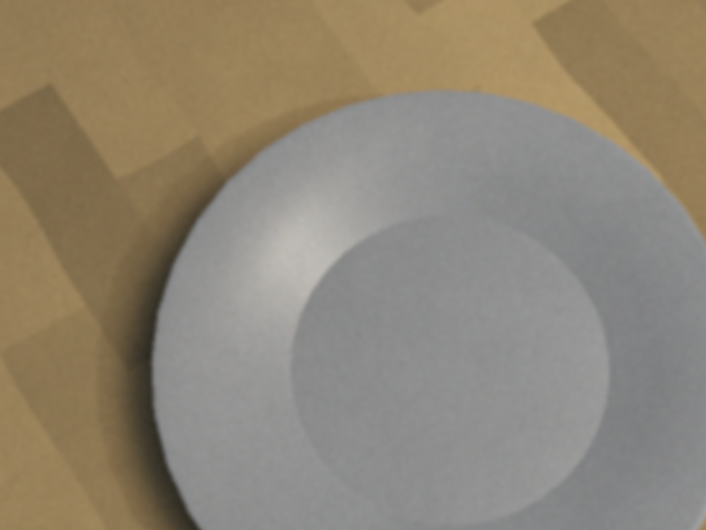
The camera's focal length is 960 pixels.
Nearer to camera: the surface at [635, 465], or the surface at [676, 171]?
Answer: the surface at [635, 465]
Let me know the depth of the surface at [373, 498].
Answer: 33.7 cm
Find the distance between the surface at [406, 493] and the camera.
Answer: 33.7 cm
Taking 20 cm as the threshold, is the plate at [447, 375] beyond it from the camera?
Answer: yes
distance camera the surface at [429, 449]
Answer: 34.2 cm
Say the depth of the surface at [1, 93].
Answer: 40.3 cm
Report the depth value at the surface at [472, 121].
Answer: 37.1 cm
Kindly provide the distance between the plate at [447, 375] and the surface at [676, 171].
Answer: 12.9 cm
